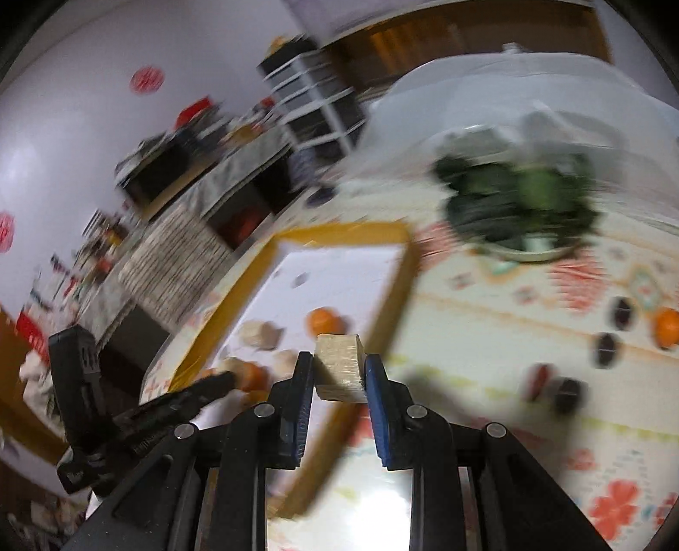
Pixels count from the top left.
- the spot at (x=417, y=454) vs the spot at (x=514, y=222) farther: the spot at (x=514, y=222)
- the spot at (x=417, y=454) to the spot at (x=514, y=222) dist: 241 mm
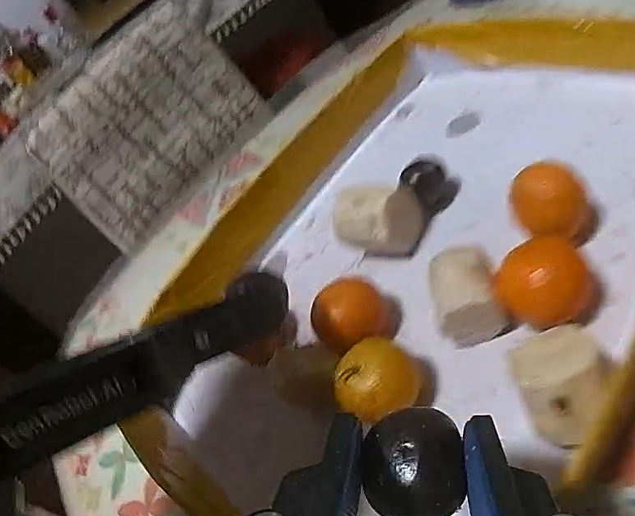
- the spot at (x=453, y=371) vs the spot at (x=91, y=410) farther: the spot at (x=453, y=371)
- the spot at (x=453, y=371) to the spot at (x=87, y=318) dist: 344 mm
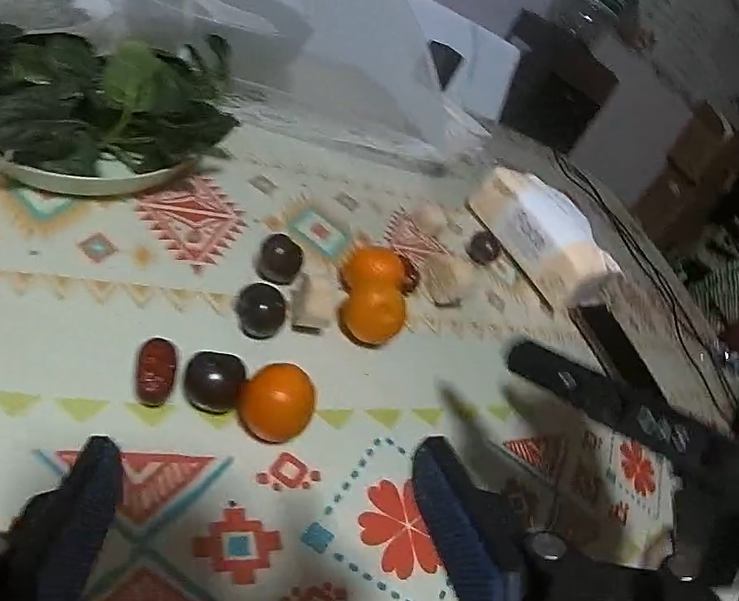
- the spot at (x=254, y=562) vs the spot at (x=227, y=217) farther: the spot at (x=227, y=217)
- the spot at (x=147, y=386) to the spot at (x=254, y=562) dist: 86 mm
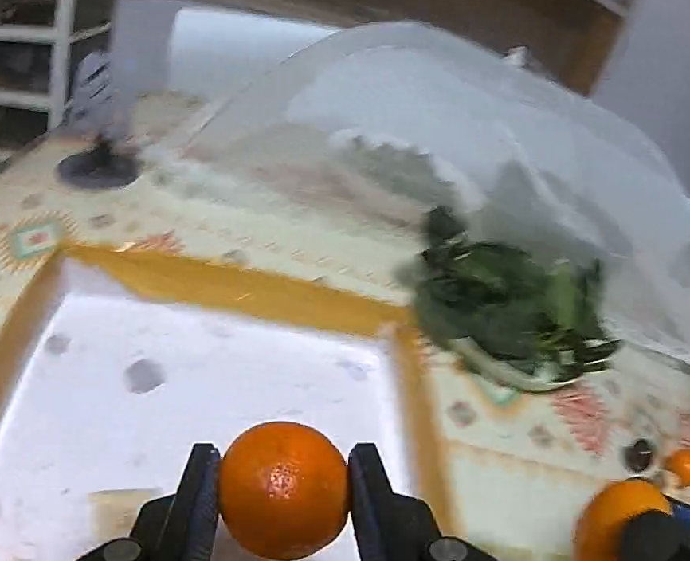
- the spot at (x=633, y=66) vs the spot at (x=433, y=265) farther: the spot at (x=633, y=66)
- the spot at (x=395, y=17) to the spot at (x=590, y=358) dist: 1294 mm
